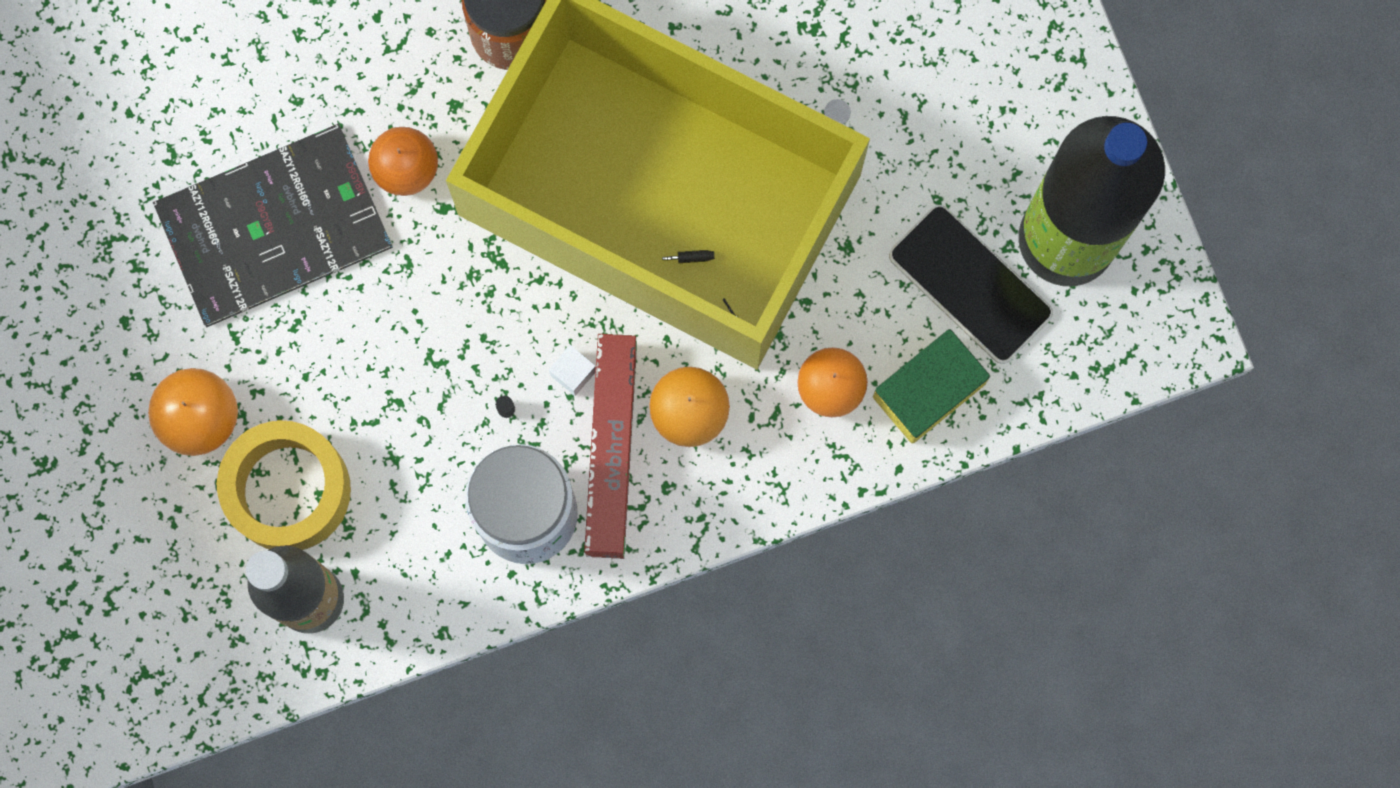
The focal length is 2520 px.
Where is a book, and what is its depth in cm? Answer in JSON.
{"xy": [272, 225], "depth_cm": 222.7}
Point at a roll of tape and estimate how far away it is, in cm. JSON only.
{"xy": [267, 443], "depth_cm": 216.4}
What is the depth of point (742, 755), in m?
3.026
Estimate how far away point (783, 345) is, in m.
2.220
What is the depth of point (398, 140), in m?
2.195
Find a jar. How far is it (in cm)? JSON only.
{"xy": [522, 504], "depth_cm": 206.5}
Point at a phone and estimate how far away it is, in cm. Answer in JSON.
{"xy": [970, 284], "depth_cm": 222.2}
